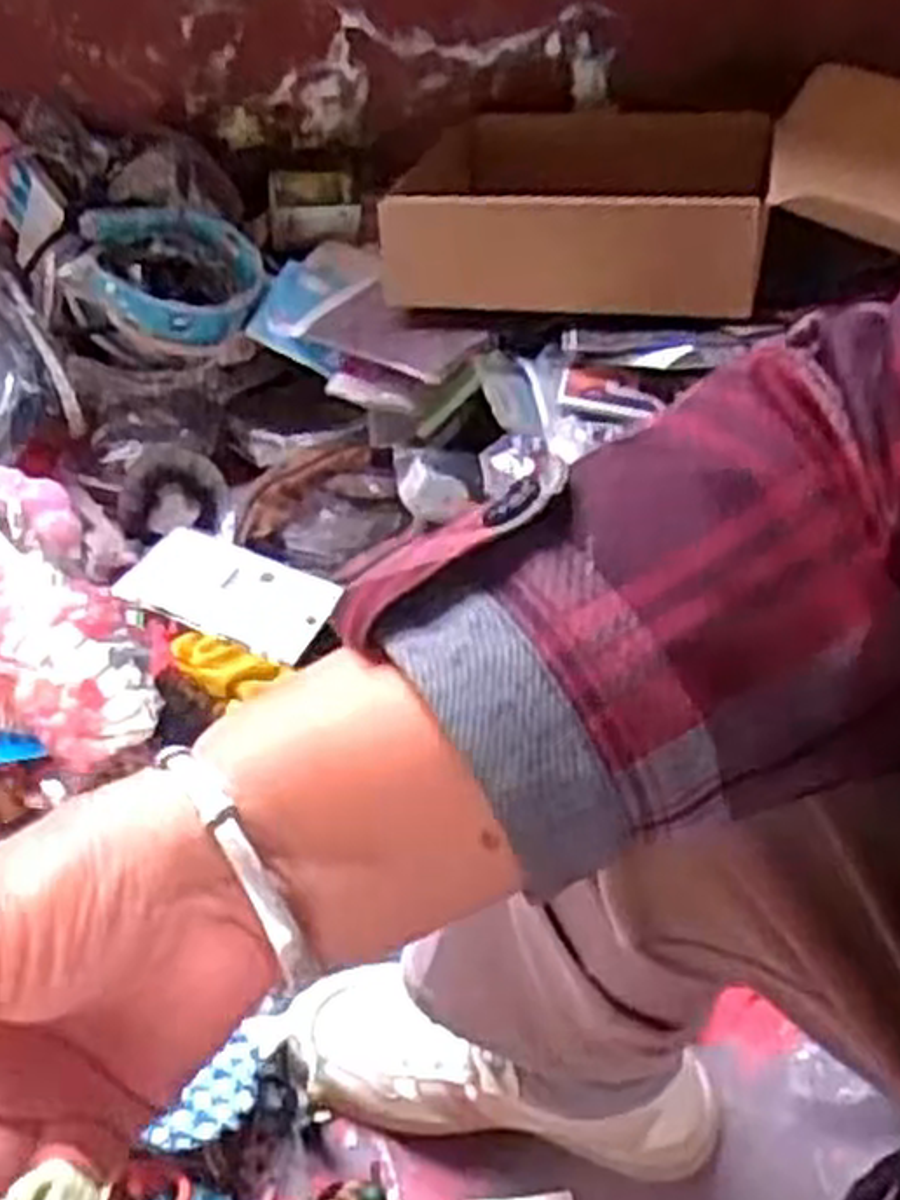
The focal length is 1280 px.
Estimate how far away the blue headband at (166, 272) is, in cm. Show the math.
Edge pixels: (62, 281), (268, 281)
Actual span ≈ 16.9 cm
Apparent span = 268 - 62 = 206 px
Depth = focal length · actual span / apparent span = 1280 · 16.9 / 206 = 105.0 cm
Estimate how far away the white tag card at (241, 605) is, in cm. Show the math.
Edge pixels: (140, 557), (323, 630)
Actual span ≈ 14.1 cm
Apparent span = √((323 - 140)² + (630 - 557)²) = 197 px
Depth = focal length · actual span / apparent span = 1280 · 14.1 / 197 = 91.6 cm
